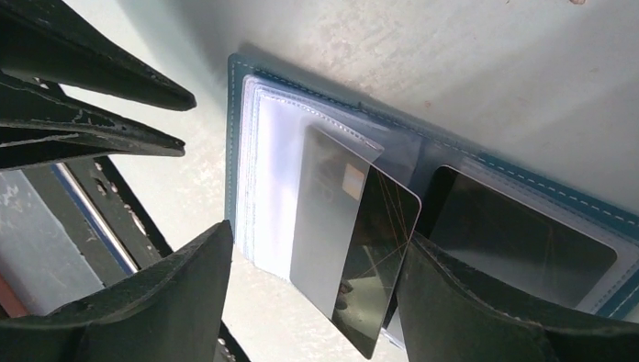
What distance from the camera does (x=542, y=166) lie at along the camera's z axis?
11.8cm

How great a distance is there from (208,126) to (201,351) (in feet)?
0.363

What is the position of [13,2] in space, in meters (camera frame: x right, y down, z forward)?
(-0.089, -0.052, 0.113)

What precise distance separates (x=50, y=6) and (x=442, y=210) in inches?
5.54

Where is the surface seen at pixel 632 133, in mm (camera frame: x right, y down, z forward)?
(81, -12, 103)

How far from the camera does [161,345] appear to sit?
0.080 m

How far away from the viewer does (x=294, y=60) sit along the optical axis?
14.7 cm

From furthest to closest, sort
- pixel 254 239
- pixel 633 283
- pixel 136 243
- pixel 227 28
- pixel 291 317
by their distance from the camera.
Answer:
pixel 136 243, pixel 291 317, pixel 254 239, pixel 227 28, pixel 633 283

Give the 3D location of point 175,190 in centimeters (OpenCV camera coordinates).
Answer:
(-8.4, 0.6, 22.9)

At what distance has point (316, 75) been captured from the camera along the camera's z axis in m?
0.145

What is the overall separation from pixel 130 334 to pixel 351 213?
0.279ft

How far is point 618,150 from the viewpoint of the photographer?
0.347ft

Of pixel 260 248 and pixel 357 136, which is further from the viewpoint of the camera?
pixel 260 248

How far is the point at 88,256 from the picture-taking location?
0.334m

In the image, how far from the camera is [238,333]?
265mm

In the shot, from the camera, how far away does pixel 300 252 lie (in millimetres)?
165

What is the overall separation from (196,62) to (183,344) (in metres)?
0.124

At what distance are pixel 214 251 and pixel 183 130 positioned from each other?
0.099 metres

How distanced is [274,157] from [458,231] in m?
0.074

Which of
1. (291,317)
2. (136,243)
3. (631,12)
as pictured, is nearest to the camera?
(631,12)

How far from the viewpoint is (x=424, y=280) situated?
0.108 meters

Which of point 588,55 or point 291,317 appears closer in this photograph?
point 588,55

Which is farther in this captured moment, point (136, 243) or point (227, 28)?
point (136, 243)
